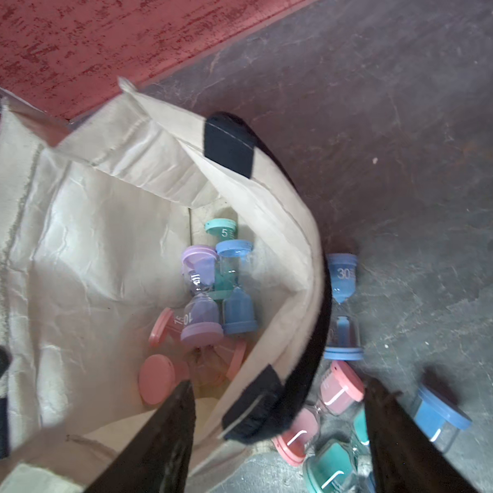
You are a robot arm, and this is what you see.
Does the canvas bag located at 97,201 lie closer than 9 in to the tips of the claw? No.
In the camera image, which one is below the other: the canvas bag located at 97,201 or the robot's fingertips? The robot's fingertips.
